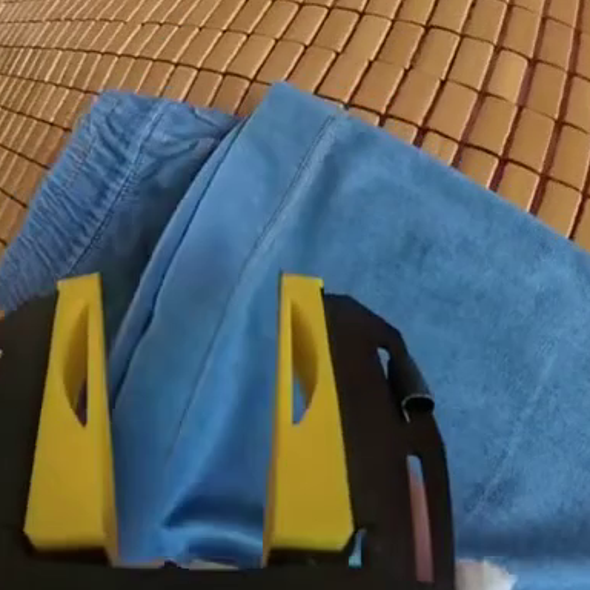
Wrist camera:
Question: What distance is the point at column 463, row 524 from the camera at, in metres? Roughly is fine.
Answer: 0.19 metres

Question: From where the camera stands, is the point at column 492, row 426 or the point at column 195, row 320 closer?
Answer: The point at column 492, row 426

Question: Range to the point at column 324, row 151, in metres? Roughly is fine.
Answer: 0.23 metres

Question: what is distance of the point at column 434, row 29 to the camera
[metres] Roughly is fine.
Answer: 0.26 metres

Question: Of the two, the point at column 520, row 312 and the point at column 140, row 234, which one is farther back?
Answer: The point at column 140, row 234

